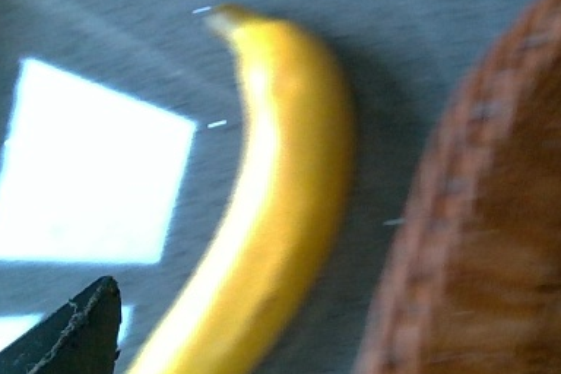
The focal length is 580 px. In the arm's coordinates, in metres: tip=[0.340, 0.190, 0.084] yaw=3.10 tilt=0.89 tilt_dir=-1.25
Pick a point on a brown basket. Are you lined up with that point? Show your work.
Brown basket: pixel (550, 196)
Spot straight below the gripper: (441, 312)
Offset right in the picture ~ 0.031 m
Offset up in the picture ~ 0.037 m
Picture right, in the arm's axes = (cos(yaw), sin(yaw)) = (cos(3.10), sin(3.10)) = (-0.999, 0.042)
Picture up, in the arm's axes = (-sin(yaw), cos(yaw)) = (-0.042, -0.999)
Move = offset right * picture right + offset up * picture up = 0.031 * (-0.999, 0.042) + 0.037 * (-0.042, -0.999) = (-0.033, -0.036) m
Target = tip + move = (0.340, 0.190) + (-0.033, -0.036) = (0.307, 0.154) m
Length of the move = sqrt((-0.033)**2 + (-0.036)**2) = 0.049 m
Lined up (within 0.02 m)? 0.049 >= 0.02, so no
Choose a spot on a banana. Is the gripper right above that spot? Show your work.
Banana: pixel (250, 282)
Spot straight below the gripper: (441, 312)
Offset right in the picture ~ -0.073 m
Offset up in the picture ~ 0.012 m
Picture right, in the arm's axes = (cos(yaw), sin(yaw)) = (cos(3.10), sin(3.10)) = (-0.999, 0.042)
Picture up, in the arm's axes = (-sin(yaw), cos(yaw)) = (-0.042, -0.999)
Move = offset right * picture right + offset up * picture up = -0.073 * (-0.999, 0.042) + 0.012 * (-0.042, -0.999) = (0.072, -0.015) m
Target = tip + move = (0.340, 0.190) + (0.072, -0.015) = (0.412, 0.175) m
Length of the move = sqrt(0.072**2 + (-0.015)**2) = 0.074 m
Lined up (within 0.02 m)? 0.074 >= 0.02, so no
